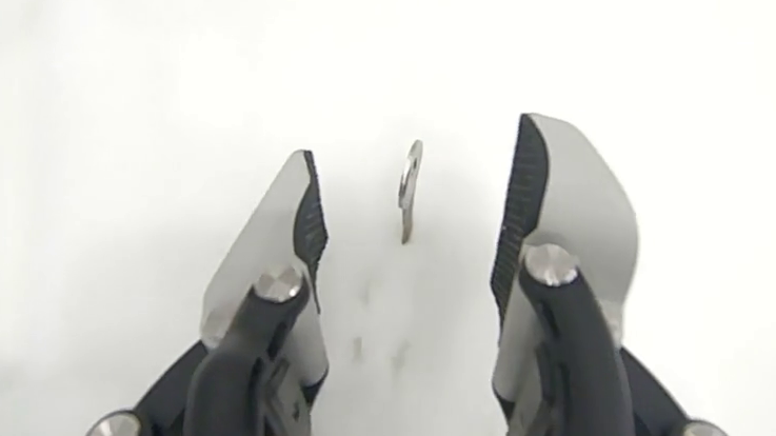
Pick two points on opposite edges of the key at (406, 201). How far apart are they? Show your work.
Actual span: about 3.2 cm
Edge pixels: (401, 243), (414, 140)
Apparent span = sqrt((414 - 401)^2 + (243 - 140)^2) = 104 px
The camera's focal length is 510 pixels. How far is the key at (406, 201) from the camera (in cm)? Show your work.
Distance from the camera = focal length * actual span / apparent span = 510 * 3.2 / 104 = 15.7 cm
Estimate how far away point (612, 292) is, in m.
0.08
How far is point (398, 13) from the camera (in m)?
0.17
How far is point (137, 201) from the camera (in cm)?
14.5
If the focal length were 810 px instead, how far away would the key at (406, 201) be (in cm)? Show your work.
Distance from the camera = focal length * actual span / apparent span = 810 * 3.2 / 104 = 24.9 cm
